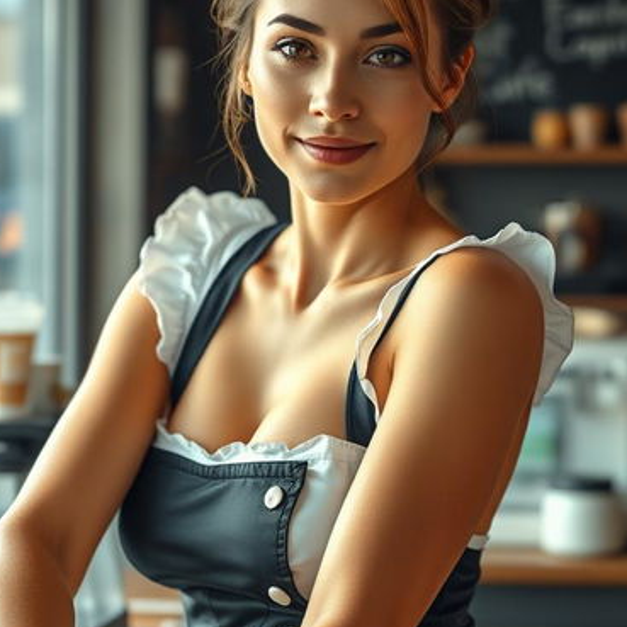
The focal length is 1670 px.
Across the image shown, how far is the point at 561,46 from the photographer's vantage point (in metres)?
5.60

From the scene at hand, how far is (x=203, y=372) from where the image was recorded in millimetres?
1574

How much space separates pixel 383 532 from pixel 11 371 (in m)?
1.22

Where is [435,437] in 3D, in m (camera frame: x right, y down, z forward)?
(0.10, 0.10, 1.30)

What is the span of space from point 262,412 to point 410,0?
394 mm

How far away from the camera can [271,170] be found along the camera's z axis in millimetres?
4738

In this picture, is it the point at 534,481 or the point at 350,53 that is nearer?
the point at 350,53

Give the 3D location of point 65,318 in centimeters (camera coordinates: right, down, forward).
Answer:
(-63, 1, 424)

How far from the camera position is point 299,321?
1.56 meters

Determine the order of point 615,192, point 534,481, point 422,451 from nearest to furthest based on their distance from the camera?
point 422,451 → point 534,481 → point 615,192

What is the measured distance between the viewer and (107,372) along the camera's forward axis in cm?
156

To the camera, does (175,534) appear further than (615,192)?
No

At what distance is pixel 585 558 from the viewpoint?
337 cm

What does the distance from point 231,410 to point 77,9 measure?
9.27 ft

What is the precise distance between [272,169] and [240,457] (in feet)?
10.9

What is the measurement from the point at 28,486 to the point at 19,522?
0.05 metres

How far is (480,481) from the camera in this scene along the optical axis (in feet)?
4.33

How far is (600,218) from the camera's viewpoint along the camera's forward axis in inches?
220

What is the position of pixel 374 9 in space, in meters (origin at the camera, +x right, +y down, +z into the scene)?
(0.05, -0.26, 1.43)

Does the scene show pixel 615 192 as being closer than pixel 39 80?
No

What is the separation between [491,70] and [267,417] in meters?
4.26

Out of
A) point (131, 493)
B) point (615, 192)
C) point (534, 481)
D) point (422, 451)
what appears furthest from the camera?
point (615, 192)

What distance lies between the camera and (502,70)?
5625 mm
